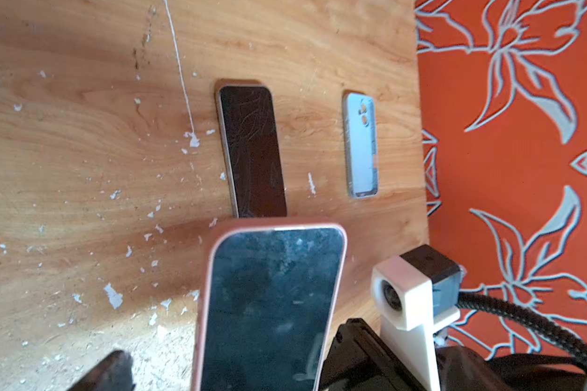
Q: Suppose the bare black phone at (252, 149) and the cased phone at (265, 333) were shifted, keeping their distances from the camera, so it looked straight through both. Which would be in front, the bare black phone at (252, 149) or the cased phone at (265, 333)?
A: The cased phone.
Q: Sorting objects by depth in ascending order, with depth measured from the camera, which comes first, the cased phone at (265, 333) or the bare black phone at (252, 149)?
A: The cased phone.
